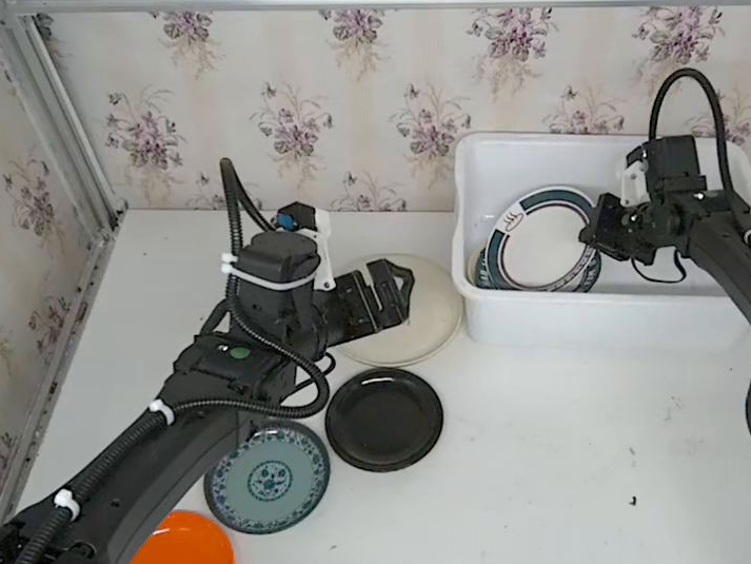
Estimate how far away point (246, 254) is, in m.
0.632
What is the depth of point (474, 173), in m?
1.141
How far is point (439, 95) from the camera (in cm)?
115.1
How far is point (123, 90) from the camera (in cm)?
113.7
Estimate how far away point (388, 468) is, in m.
0.931
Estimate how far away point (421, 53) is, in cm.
110.0
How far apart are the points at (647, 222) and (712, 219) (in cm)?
12.1
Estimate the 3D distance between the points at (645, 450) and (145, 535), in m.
0.651
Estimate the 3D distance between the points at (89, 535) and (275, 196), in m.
0.853
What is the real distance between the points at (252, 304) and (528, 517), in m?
0.464
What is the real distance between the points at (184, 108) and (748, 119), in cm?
85.5
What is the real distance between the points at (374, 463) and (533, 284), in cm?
34.8
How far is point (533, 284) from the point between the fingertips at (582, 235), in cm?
9.8
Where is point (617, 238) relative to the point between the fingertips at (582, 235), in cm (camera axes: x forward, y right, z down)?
-10.2, 2.7, 1.1
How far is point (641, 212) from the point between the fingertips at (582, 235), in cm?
14.5
